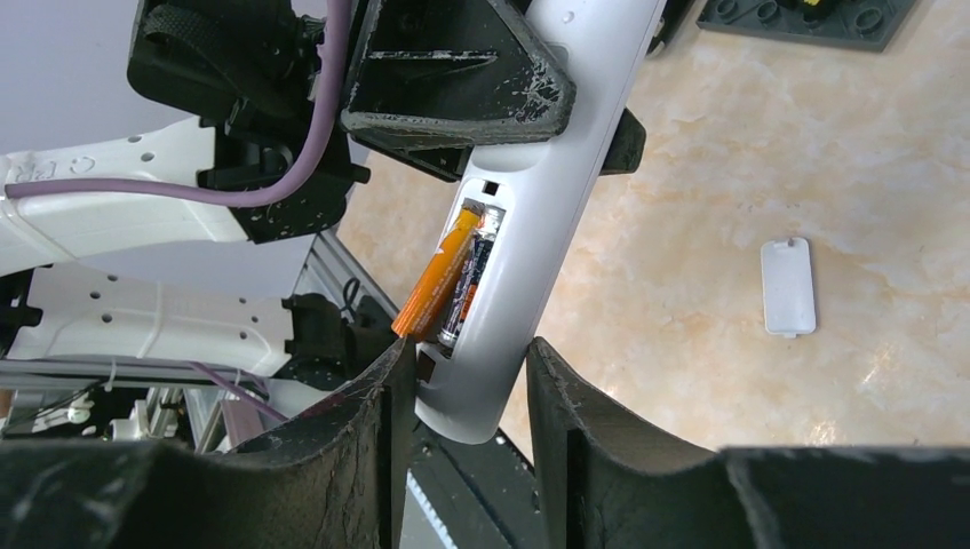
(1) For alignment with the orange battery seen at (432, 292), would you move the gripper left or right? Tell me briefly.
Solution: Horizontally, the orange battery seen at (432, 292) is offset from the gripper to the left.
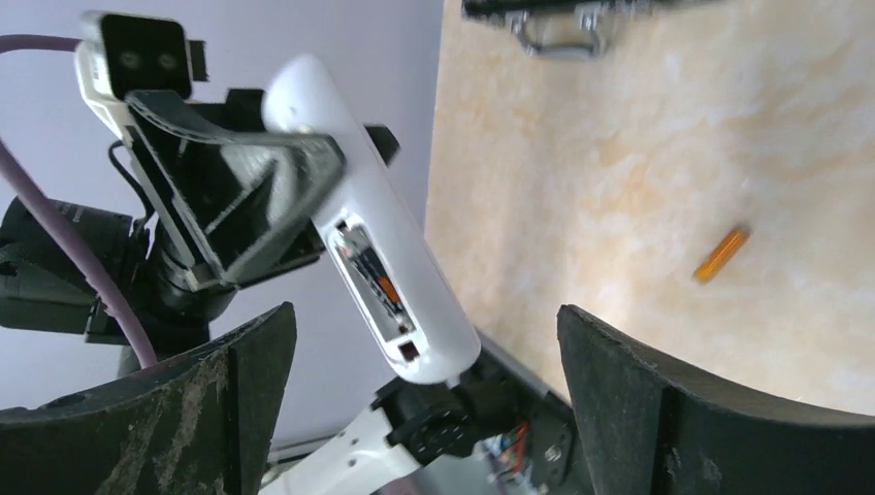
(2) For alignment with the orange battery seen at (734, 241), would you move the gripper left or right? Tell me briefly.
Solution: Horizontally, the orange battery seen at (734, 241) is offset from the gripper to the right.
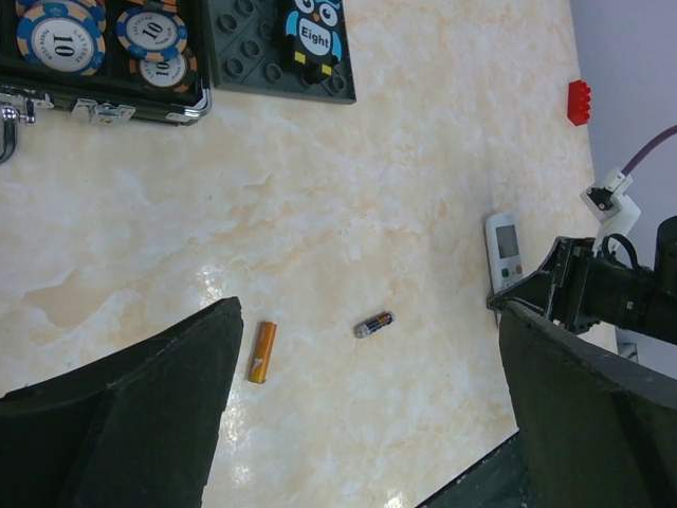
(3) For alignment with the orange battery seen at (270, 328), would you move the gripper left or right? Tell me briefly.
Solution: Horizontally, the orange battery seen at (270, 328) is offset from the gripper to the left.
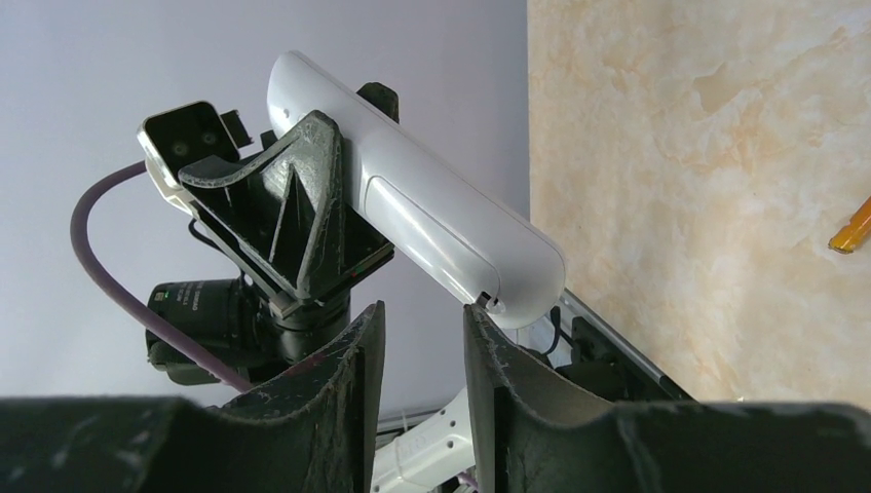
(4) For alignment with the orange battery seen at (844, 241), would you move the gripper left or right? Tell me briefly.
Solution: Horizontally, the orange battery seen at (844, 241) is offset from the gripper to the right.
